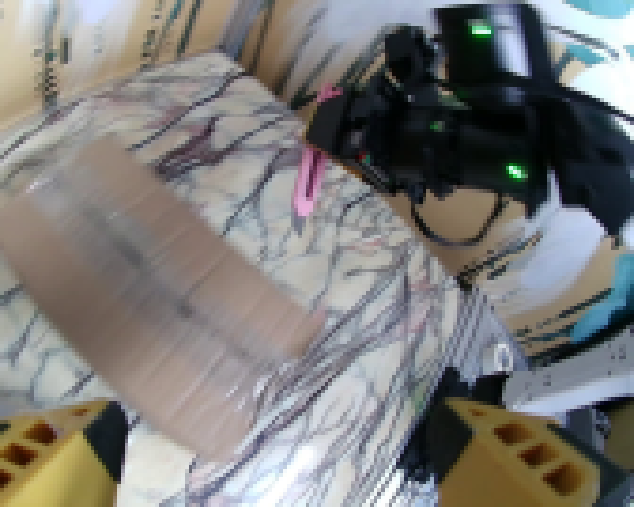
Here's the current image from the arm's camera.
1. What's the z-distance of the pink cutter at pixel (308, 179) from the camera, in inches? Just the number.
12.0
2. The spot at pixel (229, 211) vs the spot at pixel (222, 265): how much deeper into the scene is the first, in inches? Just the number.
8.8
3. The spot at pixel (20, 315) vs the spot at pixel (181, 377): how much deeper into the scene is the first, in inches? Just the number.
3.0
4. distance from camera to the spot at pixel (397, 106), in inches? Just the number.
9.4
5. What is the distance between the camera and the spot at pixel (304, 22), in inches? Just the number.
22.2
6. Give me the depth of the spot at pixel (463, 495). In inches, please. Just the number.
2.8
